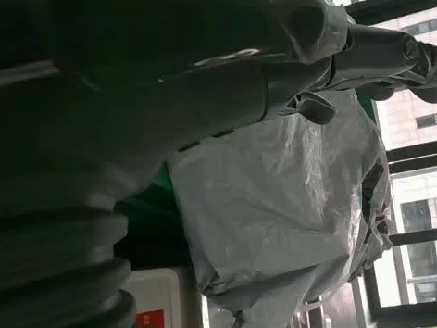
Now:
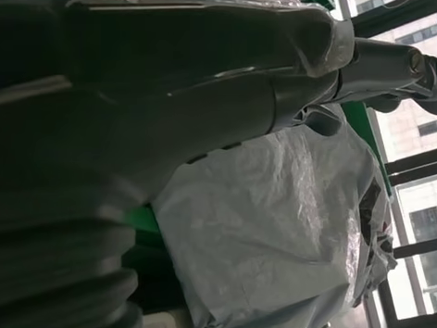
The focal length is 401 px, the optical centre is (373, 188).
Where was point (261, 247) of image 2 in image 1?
[268, 212]
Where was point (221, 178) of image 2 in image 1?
[236, 141]
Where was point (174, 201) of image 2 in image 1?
[188, 159]
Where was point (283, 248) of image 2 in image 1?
[289, 215]
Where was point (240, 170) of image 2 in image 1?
[254, 135]
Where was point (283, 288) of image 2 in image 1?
[286, 254]
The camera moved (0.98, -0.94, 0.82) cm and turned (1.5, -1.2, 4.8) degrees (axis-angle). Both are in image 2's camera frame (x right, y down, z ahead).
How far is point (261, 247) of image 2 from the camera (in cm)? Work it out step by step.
Match in image 1: (268, 212)
Lens distortion: small
Corrected for the turn = (268, 212) rotated by (-1.5, 1.2, -4.8) degrees = (280, 231)
Shift in x = 280 − 261 = 19 px
Pixels from centre = 280 − 373 = -93 px
Depth = (focal length × move right − pixels from centre × move ahead) ÷ shift = (401 × 0.98 − (-93) × 0.82) ÷ 19 = (392.98 − (-76.26)) ÷ 19 = 469.24 ÷ 19 = 24.7 cm
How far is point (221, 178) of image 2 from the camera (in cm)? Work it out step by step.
Match in image 1: (236, 141)
Lens distortion: small
Corrected for the turn = (236, 141) rotated by (-1.5, 1.2, -4.8) degrees = (243, 163)
Shift in x = 243 − 221 = 22 px
Pixels from centre = 243 − 373 = -130 px
Depth = (focal length × move right − pixels from centre × move ahead) ÷ shift = (401 × 0.98 − (-130) × 0.82) ÷ 22 = (392.98 − (-106.6)) ÷ 22 = 499.58 ÷ 22 = 22.7 cm
